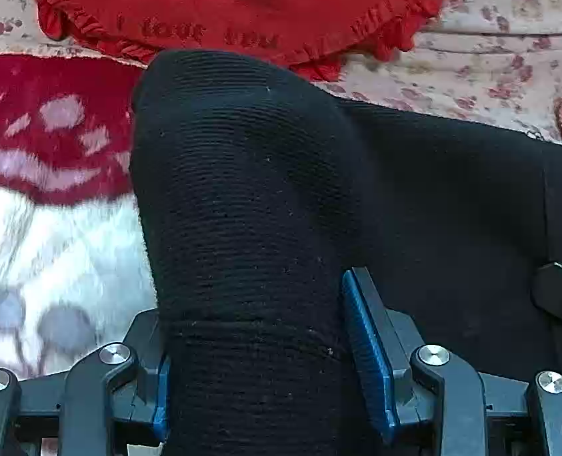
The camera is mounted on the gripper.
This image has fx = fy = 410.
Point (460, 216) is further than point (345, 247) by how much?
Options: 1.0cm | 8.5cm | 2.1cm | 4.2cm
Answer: 2.1cm
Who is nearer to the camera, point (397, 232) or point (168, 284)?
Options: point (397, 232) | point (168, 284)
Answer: point (168, 284)
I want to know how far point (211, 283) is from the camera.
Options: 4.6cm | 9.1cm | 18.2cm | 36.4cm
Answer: 9.1cm
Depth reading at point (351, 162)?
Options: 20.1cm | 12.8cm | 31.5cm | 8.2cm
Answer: 12.8cm
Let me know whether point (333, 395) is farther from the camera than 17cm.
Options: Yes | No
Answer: No
